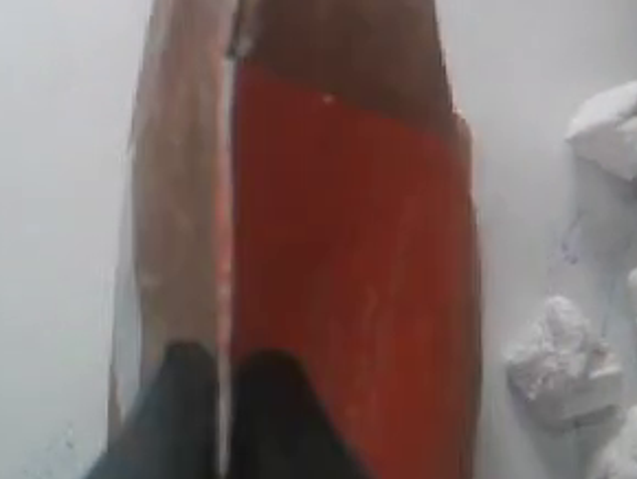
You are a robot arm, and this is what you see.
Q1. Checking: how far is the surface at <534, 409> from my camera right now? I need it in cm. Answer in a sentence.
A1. The camera is separated from the surface at <534, 409> by 26.6 cm.

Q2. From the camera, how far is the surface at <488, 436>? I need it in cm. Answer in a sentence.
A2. The surface at <488, 436> lies at roughly 26.6 cm from the camera.

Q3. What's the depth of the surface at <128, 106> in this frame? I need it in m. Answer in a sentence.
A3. Looking through the camera, the surface at <128, 106> is about 0.270 m away.

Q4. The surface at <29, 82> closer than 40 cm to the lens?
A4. Yes.

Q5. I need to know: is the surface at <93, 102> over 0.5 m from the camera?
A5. No.

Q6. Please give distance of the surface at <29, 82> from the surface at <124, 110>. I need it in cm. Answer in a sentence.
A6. The real-world distance between the surface at <29, 82> and the surface at <124, 110> is approximately 2.6 cm.

